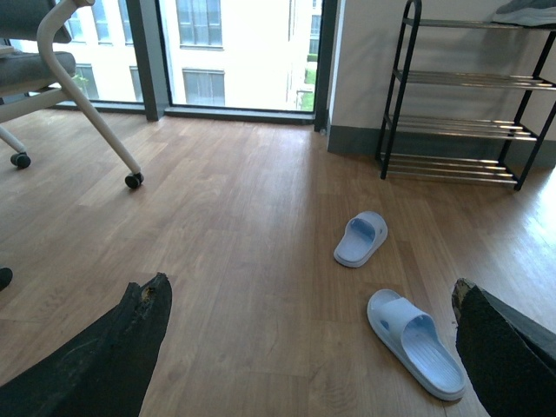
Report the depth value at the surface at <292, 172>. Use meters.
Depth: 1.293m.
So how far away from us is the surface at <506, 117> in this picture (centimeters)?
Somewhere near 131.9cm.
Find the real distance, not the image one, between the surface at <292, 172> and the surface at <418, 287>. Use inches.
Around 25.5in, point to point.
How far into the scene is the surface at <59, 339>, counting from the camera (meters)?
Its depth is about 0.642m.
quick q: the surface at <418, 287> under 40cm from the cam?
no
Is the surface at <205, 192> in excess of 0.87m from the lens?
yes
